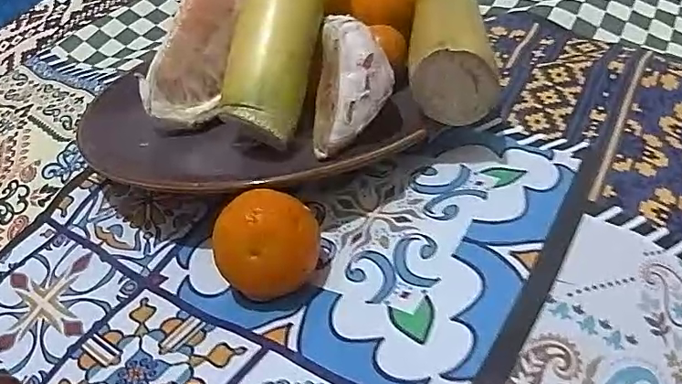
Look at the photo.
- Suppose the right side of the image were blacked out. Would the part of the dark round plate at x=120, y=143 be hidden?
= no
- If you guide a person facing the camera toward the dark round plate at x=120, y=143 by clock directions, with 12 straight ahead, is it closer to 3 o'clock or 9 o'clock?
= 3 o'clock
